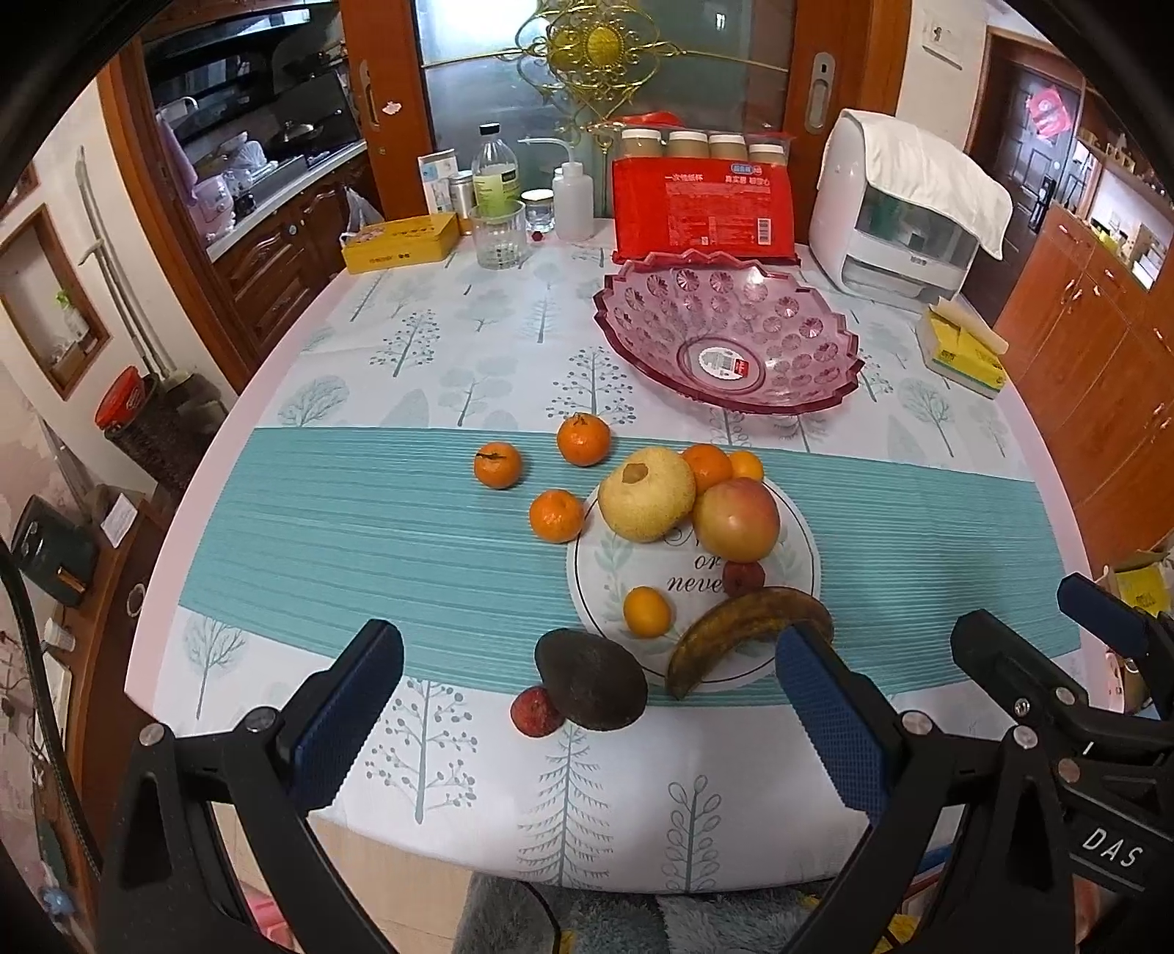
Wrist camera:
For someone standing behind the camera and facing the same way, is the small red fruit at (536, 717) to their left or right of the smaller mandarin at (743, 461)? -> left
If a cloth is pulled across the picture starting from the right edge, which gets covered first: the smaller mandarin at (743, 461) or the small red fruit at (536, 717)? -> the smaller mandarin
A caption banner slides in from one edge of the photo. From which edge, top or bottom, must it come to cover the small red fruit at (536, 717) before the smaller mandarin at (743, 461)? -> bottom
